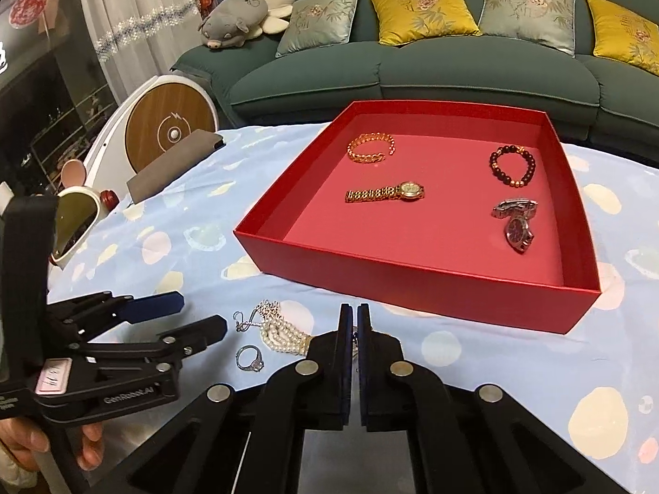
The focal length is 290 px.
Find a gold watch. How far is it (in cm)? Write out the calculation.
Location: (407, 190)
Endpoints: (346, 193), (424, 190)
Apparent size = sqrt((424 - 346)^2 + (193 - 190)^2) = 78 px
True size ≈ 7.4 cm
Distance = focal length * true size / apparent size = 290 * 7.4 / 78 = 27.5 cm
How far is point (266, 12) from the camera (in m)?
1.092
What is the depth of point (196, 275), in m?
0.244
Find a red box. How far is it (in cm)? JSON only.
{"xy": [438, 253], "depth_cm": 20.9}
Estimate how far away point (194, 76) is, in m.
1.024
